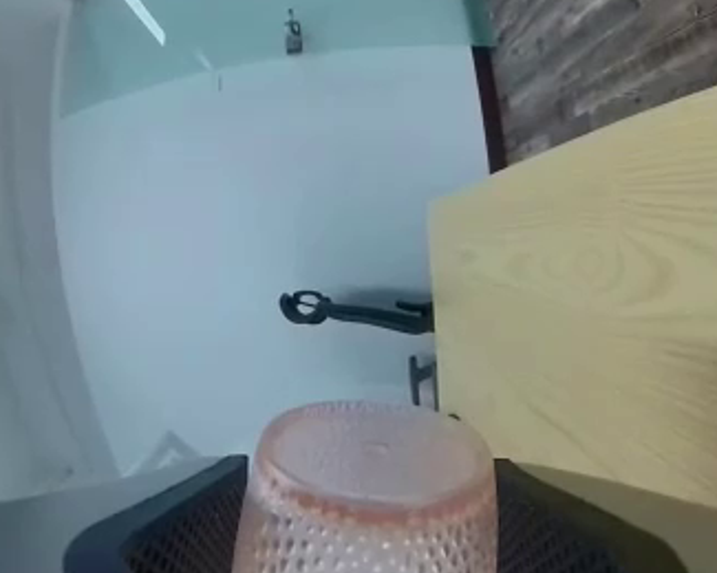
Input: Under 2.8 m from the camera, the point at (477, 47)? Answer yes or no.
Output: yes
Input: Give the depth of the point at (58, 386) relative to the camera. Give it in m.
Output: approx. 1.66 m
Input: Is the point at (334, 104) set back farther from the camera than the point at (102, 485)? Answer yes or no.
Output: no
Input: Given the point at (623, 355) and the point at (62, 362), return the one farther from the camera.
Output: the point at (62, 362)
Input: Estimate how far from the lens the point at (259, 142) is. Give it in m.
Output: approx. 1.49 m
